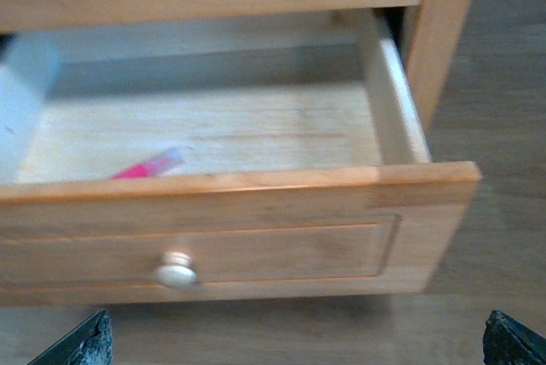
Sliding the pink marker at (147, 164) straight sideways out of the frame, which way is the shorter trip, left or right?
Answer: left
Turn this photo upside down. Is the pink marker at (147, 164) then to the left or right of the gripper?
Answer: right
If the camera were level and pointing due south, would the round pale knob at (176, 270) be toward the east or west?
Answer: east
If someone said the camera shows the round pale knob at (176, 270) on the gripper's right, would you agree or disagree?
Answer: disagree
